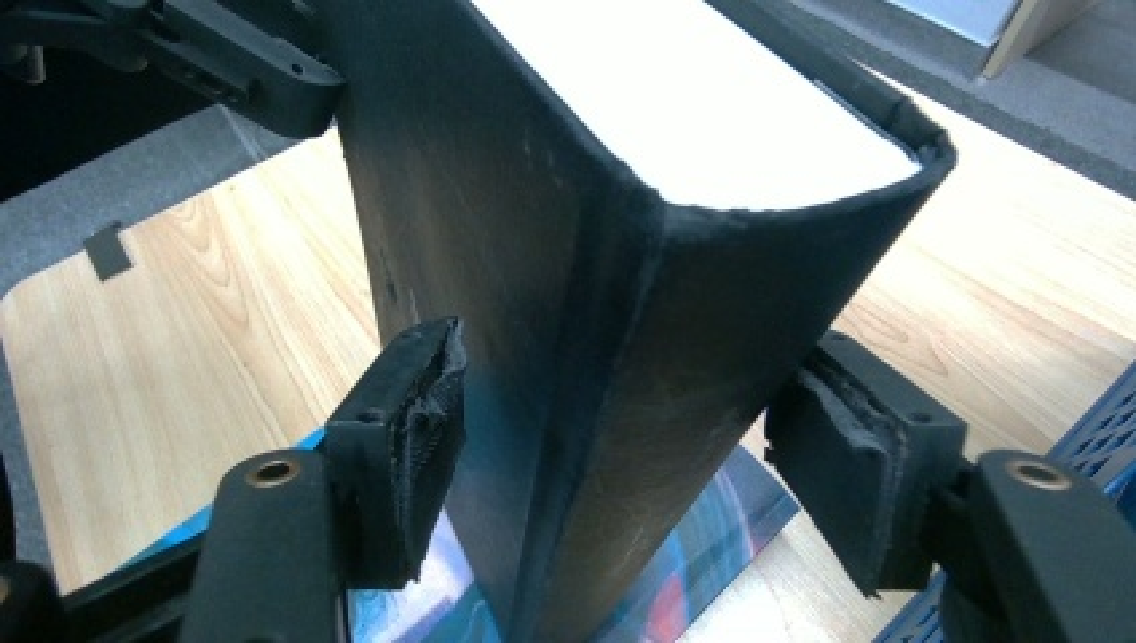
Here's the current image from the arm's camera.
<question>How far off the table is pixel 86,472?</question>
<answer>Its height is 0.0 cm.</answer>
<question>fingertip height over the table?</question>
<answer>I'd estimate 18.3 cm.</answer>
